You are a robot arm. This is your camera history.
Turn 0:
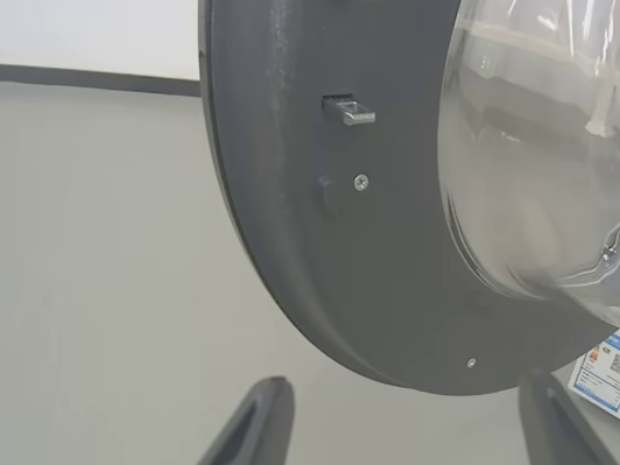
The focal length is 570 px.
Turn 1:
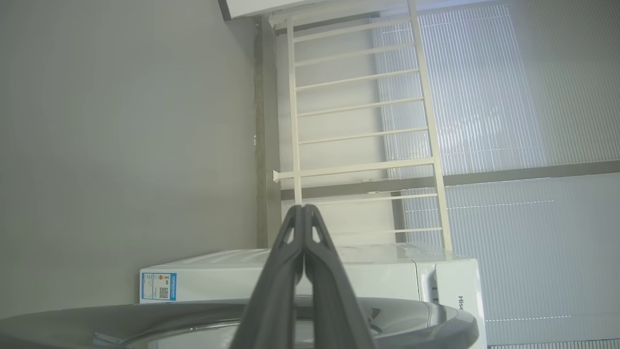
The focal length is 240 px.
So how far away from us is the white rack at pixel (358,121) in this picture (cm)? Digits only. 133.5
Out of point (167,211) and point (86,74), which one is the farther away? point (167,211)
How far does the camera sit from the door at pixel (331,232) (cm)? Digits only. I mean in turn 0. 25.1
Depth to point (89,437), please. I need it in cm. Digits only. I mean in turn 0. 66.9
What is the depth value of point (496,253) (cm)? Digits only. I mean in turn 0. 28.9
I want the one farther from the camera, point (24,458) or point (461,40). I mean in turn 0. point (24,458)
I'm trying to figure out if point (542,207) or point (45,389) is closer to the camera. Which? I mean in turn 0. point (542,207)
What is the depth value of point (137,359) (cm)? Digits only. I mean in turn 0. 77.4
